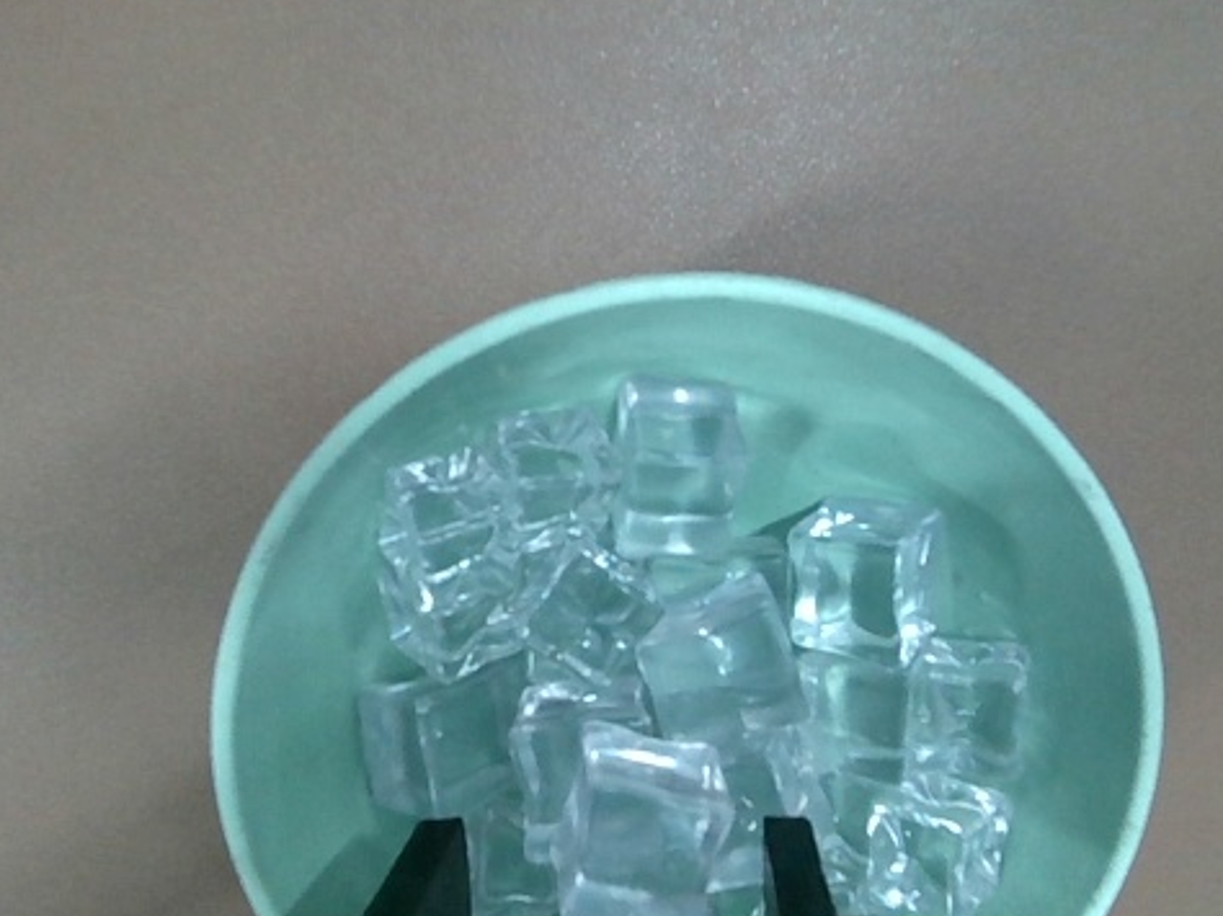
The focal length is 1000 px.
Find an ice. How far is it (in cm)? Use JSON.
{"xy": [682, 450], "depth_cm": 16.4}
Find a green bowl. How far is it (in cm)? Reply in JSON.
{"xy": [860, 398], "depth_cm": 15.5}
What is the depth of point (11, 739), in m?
0.190
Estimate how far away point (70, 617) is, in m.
0.186
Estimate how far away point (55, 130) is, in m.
0.167
